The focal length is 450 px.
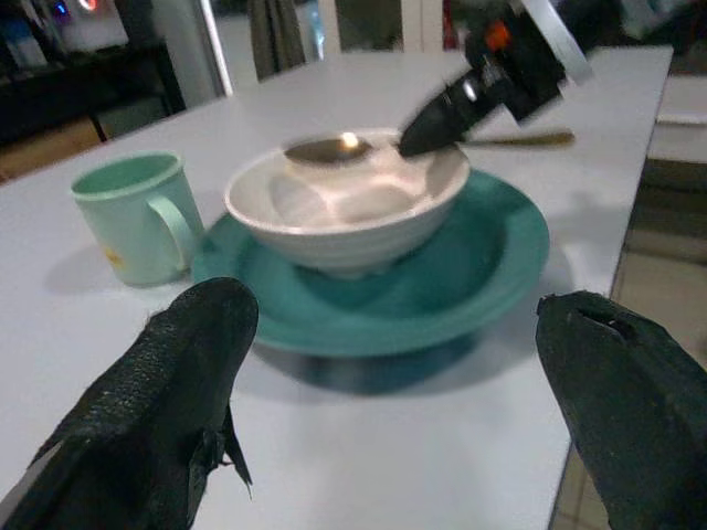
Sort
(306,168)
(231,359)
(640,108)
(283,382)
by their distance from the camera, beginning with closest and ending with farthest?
(231,359) < (283,382) < (306,168) < (640,108)

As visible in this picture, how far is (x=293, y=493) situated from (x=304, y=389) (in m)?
0.054

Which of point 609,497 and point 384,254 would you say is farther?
point 384,254

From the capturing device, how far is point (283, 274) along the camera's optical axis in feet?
0.977

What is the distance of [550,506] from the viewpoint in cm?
17.3

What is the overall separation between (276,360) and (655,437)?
20.8cm

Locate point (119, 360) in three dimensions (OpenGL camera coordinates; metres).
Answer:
(-0.035, -0.014, -0.066)

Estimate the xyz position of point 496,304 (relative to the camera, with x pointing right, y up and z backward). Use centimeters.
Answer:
(6.9, -1.8, -22.2)

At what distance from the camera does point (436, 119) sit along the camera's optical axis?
257 mm

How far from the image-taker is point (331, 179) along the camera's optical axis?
1.118 feet

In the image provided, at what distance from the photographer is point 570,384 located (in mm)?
87

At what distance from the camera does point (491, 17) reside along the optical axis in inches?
8.83

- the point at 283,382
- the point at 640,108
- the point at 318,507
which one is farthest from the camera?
the point at 640,108

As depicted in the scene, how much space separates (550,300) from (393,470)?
12.9 cm

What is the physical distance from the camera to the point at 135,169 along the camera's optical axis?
33.9 cm

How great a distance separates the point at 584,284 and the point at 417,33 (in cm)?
100.7

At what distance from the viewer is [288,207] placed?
325 millimetres

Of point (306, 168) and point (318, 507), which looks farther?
point (306, 168)

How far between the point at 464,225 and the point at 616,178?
0.531 feet

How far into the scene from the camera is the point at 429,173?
30.6 centimetres

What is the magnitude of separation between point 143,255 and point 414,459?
22.7cm

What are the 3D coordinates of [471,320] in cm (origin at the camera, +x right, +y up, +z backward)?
(5.5, -2.5, -21.6)
